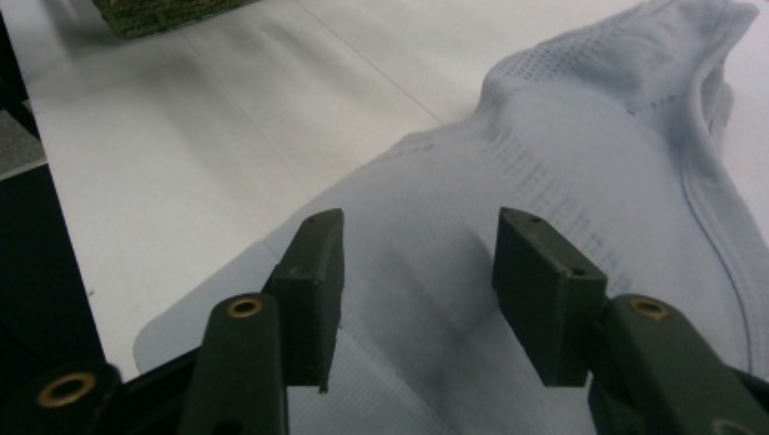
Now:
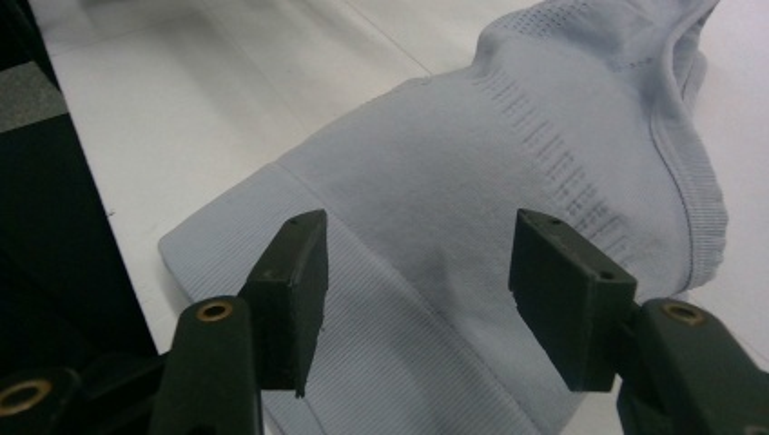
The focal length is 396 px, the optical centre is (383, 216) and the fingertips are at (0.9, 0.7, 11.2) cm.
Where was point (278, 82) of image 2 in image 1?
[271, 132]
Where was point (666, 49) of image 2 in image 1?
[693, 91]
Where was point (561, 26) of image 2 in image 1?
[572, 65]
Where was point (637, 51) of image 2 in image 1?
[658, 89]
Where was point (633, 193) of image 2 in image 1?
[670, 273]
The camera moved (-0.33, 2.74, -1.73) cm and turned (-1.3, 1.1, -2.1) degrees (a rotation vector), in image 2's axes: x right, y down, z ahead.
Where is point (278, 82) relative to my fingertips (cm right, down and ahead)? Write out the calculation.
In image 1: (271, 132)
Lens distortion: small
With the camera's turn undone = (271, 132) rotated by (1.3, -1.1, 2.1) degrees = (265, 118)
Disparity in y = 118 - 82 = 36 px
Pixels from centre = 118 - 216 = -98 px
Depth = (focal length * move down - pixels from centre * move ahead) / disparity = (396 * 2.74 - (-98) * (-1.73)) / 36 = (1085.04 - 169.54) / 36 = 915.5 / 36 = 25.4 cm
Right of the camera = (x - centre x) * depth / focal length = (278 - 383) * 25.4 / 396 = -6.7 cm
Down from the camera = (y - centre y) * depth / focal length = (82 - 216) * 25.4 / 396 = -8.6 cm
Offset = (right, down, depth) - fingertips = (-6.7, -8.6, 25.4) - (0.9, 0.7, 11.2) = (-7.6, -9.3, 14.2) cm
Would the fingertips close on that exact spot? no
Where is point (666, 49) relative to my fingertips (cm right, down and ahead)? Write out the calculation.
In image 1: (693, 91)
Lens distortion: small
With the camera's turn undone = (693, 91) rotated by (1.3, -1.1, 2.1) degrees = (688, 94)
Disparity in y = 94 - 49 = 45 px
Pixels from centre = 94 - 216 = -122 px
Depth = (focal length * move down - pixels from centre * move ahead) / disparity = (396 * 2.74 - (-122) * (-1.73)) / 45 = (1085.04 - 211.06) / 45 = 873.98 / 45 = 19.4 cm
Right of the camera ~ 14.0 cm
Down from the camera ~ -8.3 cm
Offset = (right, down, depth) - fingertips = (14.0, -8.3, 19.4) - (0.9, 0.7, 11.2) = (13.1, -9.0, 8.2) cm
Would the fingertips close on that exact spot? no
